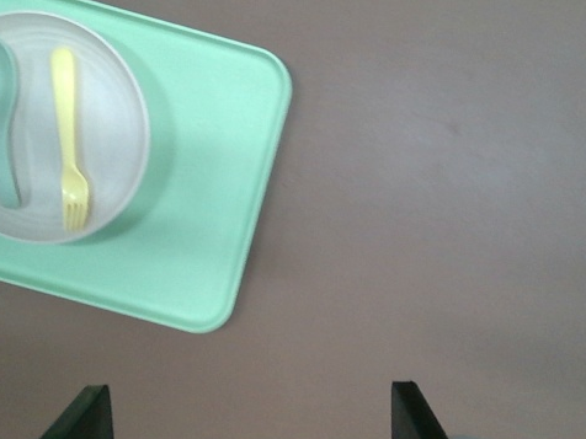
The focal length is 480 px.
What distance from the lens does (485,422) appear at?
47.4 centimetres

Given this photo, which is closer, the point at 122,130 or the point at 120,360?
the point at 122,130

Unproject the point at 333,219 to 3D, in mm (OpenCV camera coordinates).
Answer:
(36, 0, 440)

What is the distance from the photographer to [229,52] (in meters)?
0.413

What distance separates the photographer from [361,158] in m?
0.431

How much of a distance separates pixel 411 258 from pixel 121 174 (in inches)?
10.96

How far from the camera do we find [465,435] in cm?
47.6

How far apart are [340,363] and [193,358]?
0.143 meters

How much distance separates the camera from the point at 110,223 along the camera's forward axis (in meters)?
0.438

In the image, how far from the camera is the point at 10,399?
470mm

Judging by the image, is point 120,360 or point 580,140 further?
point 120,360

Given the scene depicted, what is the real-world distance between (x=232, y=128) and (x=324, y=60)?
100 mm

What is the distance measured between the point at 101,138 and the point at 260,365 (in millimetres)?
261

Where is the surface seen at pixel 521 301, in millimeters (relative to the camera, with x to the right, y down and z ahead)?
(216, 78, 453)

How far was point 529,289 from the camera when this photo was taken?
45.1 centimetres

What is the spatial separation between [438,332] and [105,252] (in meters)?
0.325

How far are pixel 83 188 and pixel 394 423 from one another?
367 millimetres

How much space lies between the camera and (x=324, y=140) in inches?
16.86

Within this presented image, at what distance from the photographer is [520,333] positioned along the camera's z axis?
0.459 m

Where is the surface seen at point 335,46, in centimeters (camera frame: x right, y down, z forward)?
(3.7, -15.1, 41.4)

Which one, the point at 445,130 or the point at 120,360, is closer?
the point at 445,130
